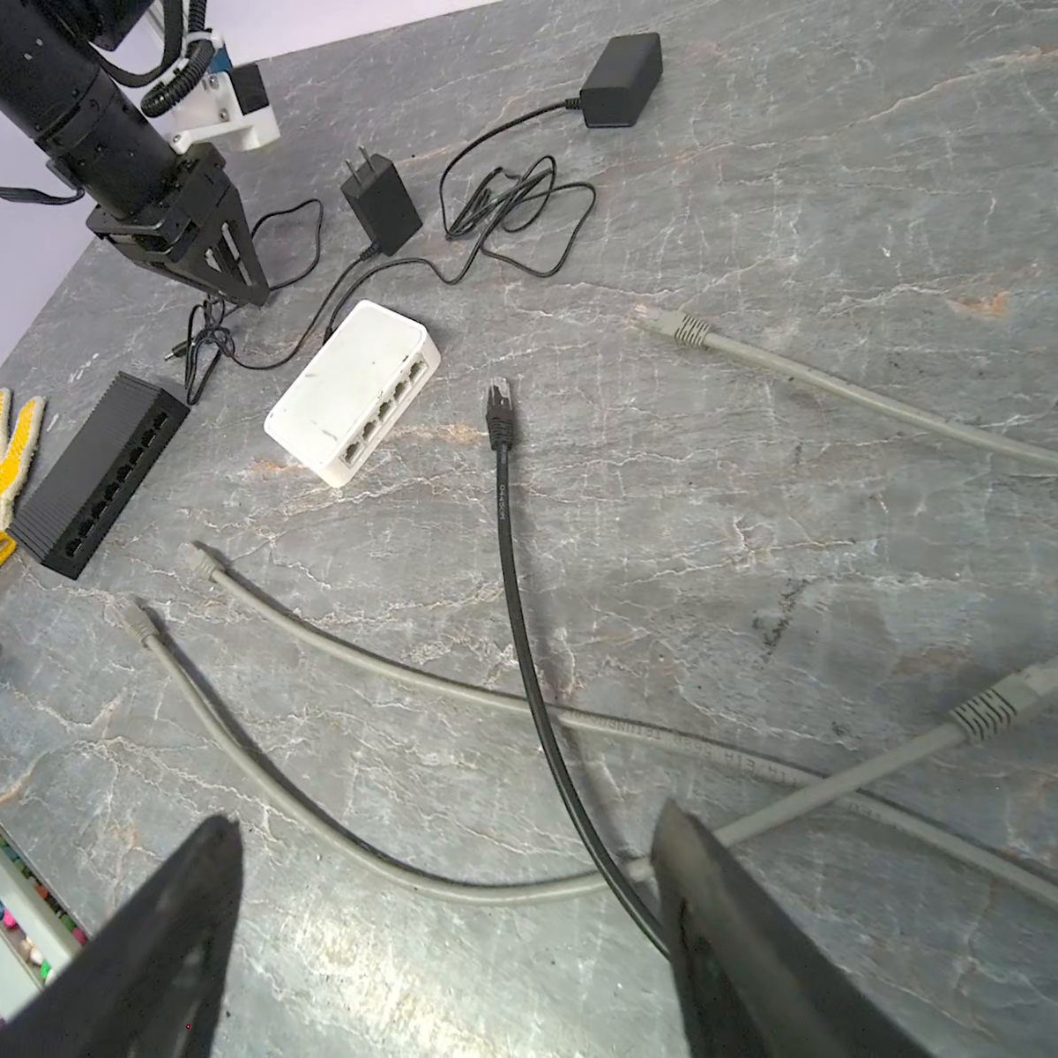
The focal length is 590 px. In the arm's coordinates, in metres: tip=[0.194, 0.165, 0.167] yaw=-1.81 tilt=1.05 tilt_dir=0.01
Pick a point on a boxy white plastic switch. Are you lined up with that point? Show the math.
Boxy white plastic switch: pixel (353, 393)
Going straight down, the gripper lands at: (607, 862)
Offset right in the picture ≈ -0.113 m
Offset up in the picture ≈ 0.229 m
Picture right, in the arm's axes = (cos(yaw), sin(yaw)) = (cos(-1.81), sin(-1.81)) = (-0.237, -0.972)
Picture up, in the arm's axes = (-sin(yaw), cos(yaw)) = (0.972, -0.237)
Move = offset right * picture right + offset up * picture up = -0.113 * (-0.237, -0.972) + 0.229 * (0.972, -0.237) = (0.249, 0.056) m
Goal = tip + move = (0.194, 0.165) + (0.249, 0.056) = (0.443, 0.221) m
Length of the move = sqrt(0.249^2 + 0.056^2) = 0.255 m
Lined up (within 0.02 m)? 0.255 >= 0.02, so no
